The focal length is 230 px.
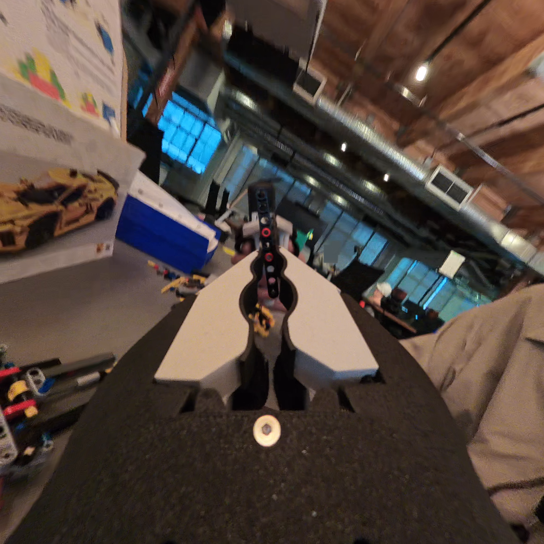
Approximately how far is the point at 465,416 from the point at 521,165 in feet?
13.707

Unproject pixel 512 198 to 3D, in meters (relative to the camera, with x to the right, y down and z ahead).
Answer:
(3.825, -1.167, 3.635)

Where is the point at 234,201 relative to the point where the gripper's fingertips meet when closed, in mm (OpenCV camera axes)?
(-246, -451, 1355)

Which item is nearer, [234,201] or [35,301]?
[35,301]

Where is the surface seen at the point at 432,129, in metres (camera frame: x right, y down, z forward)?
(2.093, -1.868, 2.982)

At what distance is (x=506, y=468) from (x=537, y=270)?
530.9cm

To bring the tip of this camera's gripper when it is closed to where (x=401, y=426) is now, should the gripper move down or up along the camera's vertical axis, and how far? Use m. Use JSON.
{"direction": "down", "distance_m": 0.051}

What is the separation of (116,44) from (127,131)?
0.305 meters

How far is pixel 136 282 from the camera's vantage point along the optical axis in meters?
0.387

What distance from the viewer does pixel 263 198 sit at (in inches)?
5.14

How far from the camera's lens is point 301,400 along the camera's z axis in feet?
0.930

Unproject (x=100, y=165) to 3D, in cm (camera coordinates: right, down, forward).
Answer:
(-22.8, -14.1, 30.3)

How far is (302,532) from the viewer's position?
0.037 m

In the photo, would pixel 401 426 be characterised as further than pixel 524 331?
No

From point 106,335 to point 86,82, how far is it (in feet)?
1.116

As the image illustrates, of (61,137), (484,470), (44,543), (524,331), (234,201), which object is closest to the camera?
(44,543)

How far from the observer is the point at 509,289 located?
4.185 meters

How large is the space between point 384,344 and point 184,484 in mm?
64

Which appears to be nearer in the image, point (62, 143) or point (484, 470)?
point (62, 143)

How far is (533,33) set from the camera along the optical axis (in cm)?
194.4

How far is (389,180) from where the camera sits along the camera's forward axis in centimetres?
479.8

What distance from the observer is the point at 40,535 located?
40 millimetres

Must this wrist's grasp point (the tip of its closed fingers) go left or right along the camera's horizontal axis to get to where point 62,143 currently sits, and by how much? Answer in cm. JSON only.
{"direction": "left", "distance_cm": 21.7}

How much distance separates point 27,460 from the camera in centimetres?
12.7

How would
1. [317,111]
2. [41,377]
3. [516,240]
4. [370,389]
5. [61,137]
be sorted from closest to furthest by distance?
[370,389]
[41,377]
[61,137]
[317,111]
[516,240]

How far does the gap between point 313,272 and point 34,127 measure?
283mm

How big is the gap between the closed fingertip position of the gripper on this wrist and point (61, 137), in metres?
0.258
